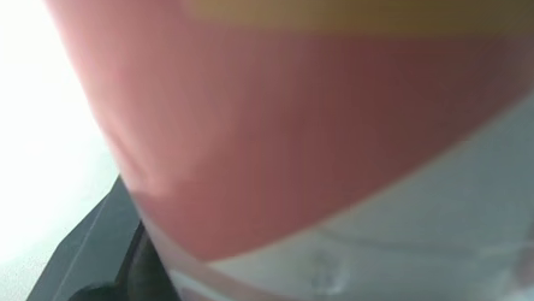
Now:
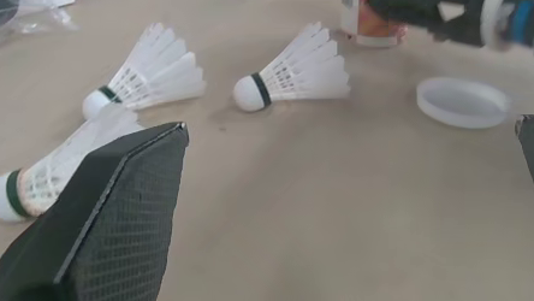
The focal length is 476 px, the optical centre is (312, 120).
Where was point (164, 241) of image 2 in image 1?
on the gripper
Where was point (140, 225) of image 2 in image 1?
on the gripper
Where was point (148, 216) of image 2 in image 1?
on the gripper
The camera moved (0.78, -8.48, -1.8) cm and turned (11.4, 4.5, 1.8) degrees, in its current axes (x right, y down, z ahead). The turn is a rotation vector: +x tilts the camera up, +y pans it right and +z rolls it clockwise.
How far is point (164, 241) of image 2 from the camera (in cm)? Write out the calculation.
Match in image 1: it moves with the camera, so can't triangulate
Depth by eye ~ 8.3 cm
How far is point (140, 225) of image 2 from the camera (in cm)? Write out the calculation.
Match in image 1: it moves with the camera, so can't triangulate
Depth by eye ~ 7.3 cm
